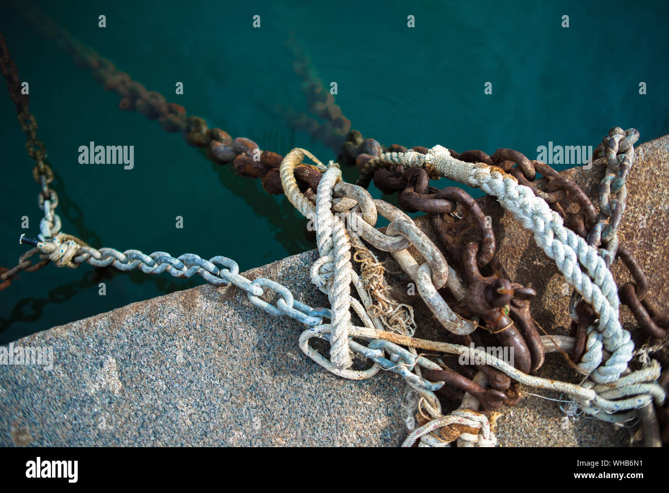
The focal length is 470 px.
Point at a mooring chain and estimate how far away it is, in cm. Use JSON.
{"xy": [182, 270], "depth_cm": 94.4}
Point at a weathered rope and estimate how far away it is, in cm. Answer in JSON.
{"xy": [543, 238], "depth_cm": 82.0}
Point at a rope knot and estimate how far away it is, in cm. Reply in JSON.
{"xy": [62, 250], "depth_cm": 119.5}
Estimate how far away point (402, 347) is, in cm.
84.0
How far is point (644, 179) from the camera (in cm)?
92.3
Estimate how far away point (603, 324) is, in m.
0.803
